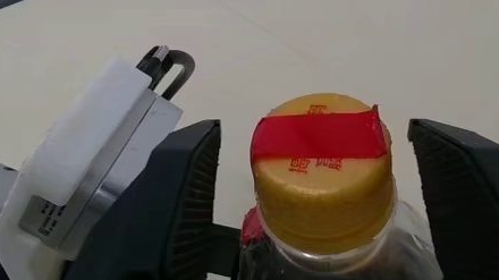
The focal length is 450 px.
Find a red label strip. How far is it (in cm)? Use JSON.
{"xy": [327, 135], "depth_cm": 8.8}
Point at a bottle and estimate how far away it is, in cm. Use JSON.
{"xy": [339, 277], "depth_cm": 9.5}
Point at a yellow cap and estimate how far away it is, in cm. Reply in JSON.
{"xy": [327, 206], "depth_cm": 8.0}
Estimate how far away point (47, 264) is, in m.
0.125
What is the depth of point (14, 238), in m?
0.118
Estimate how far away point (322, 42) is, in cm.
45.3
